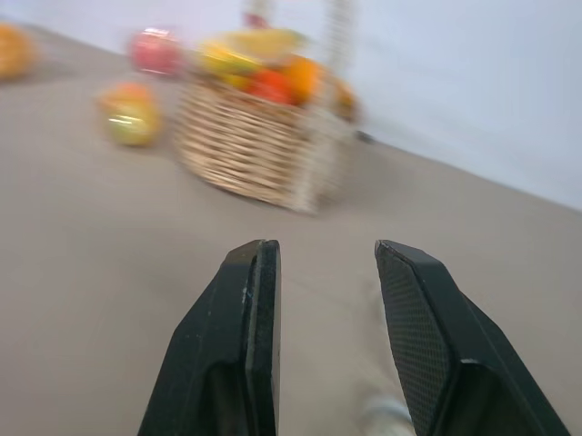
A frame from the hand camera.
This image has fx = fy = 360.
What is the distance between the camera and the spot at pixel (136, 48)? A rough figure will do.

About 60 cm from the camera.

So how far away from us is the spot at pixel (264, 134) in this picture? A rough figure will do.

It's roughly 35 cm from the lens.

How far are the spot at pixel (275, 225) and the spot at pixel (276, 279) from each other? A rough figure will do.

Straight line: 29 cm.

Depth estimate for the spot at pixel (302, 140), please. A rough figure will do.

Somewhere near 34 cm.

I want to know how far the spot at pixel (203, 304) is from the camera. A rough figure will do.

That's 7 cm.

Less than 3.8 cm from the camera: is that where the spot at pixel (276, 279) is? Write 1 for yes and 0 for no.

0

